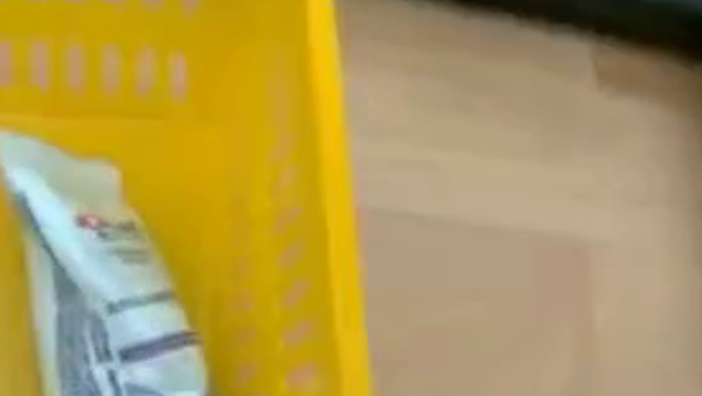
The depth at the surface at (192, 187) is 0.215 meters.
The picture puts the surface at (223, 106) at a depth of 0.216 meters.
The range from the camera to the surface at (187, 152) is 0.218 meters.
From the lens, the surface at (225, 123) is about 0.218 meters away.
The distance separating the surface at (21, 330) and the surface at (192, 187) is roughly 0.055 meters.
Along the camera's viewing axis, the surface at (21, 330) is 0.193 meters out.
